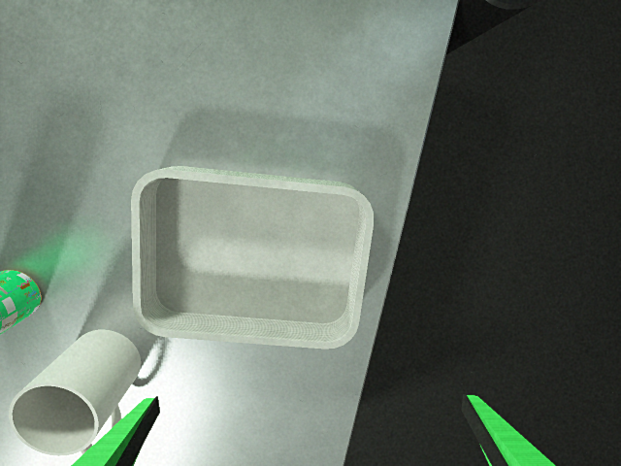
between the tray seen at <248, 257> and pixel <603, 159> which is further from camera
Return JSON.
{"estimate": "pixel <603, 159>"}
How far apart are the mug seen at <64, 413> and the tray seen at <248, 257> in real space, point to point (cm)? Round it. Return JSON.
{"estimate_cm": 24}
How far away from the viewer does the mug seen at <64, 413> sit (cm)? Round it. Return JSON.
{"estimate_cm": 37}
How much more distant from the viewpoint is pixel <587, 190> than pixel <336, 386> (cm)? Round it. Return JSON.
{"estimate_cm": 92}
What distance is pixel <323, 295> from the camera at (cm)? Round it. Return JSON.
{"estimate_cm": 39}
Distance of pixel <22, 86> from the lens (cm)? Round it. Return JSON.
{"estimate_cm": 34}
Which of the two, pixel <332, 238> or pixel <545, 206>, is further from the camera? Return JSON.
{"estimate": "pixel <545, 206>"}
